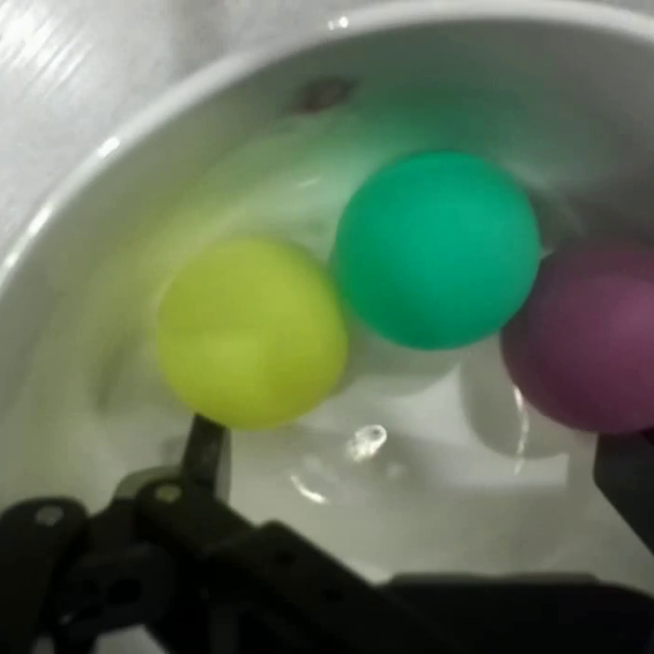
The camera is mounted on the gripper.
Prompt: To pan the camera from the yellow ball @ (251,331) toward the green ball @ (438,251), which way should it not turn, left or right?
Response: left

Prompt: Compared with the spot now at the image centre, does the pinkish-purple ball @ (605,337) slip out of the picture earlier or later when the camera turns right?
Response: later

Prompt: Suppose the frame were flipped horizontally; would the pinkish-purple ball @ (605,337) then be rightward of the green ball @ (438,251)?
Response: no

